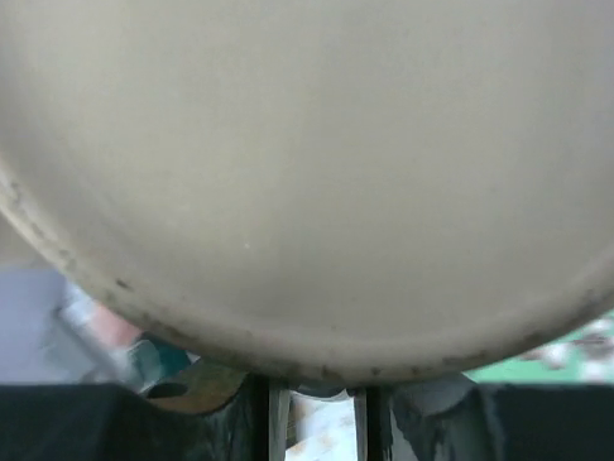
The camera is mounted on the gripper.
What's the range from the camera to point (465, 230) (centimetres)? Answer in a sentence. The distance between the lens and point (465, 230) is 9.6 centimetres.
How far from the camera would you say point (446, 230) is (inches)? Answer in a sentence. Relative to the camera, point (446, 230) sits at a depth of 3.8 inches.
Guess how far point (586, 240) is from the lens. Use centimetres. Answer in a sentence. Looking through the camera, point (586, 240) is about 9.0 centimetres away.
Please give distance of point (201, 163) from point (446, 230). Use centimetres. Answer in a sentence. The distance of point (201, 163) from point (446, 230) is about 5.2 centimetres.
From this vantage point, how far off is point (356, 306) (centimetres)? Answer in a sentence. Point (356, 306) appears at a camera distance of 9.6 centimetres.
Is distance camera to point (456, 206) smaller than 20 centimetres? Yes
